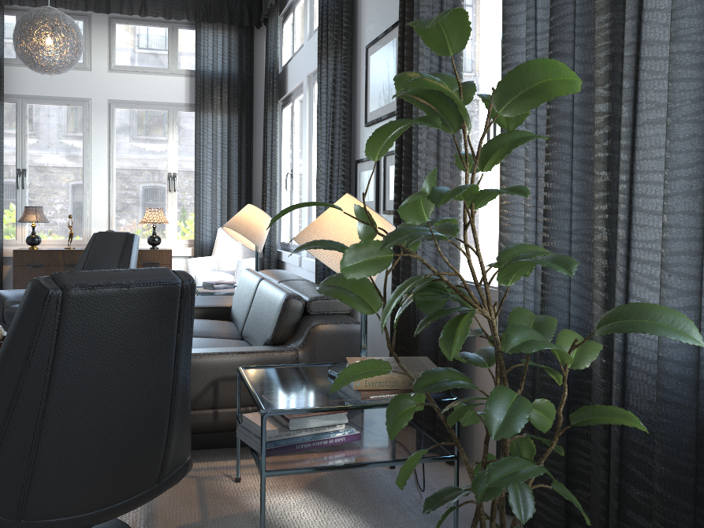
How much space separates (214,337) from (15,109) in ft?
14.6

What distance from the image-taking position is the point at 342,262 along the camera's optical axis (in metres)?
1.38

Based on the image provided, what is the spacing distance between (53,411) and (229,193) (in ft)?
18.8

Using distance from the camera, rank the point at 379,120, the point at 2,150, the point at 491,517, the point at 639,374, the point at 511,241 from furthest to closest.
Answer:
the point at 2,150, the point at 379,120, the point at 511,241, the point at 639,374, the point at 491,517

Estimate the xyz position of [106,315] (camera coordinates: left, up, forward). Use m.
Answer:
(0.53, -0.11, 1.52)

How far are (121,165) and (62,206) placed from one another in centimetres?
69

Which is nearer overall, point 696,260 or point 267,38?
point 696,260

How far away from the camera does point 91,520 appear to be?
171 centimetres

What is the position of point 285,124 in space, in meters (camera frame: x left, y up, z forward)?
(0.66, 1.38, 6.85)

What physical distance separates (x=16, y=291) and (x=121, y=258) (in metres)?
0.69

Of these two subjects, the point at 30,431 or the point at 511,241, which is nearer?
the point at 30,431

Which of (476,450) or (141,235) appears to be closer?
(476,450)

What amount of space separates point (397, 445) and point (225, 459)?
839 millimetres

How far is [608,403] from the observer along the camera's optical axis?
174 cm

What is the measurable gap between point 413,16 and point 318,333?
4.78 feet

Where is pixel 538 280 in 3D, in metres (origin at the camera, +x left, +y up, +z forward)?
(-0.55, -0.05, 2.07)

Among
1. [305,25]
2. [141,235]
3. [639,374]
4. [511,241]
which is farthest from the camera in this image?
[141,235]

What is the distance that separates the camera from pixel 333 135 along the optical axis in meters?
4.33

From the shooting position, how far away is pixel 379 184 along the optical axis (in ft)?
12.5

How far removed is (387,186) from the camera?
3.64 m

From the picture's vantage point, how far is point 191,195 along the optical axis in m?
7.19

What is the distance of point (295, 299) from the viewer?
2872 mm

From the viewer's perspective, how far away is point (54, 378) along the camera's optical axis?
1.49 metres
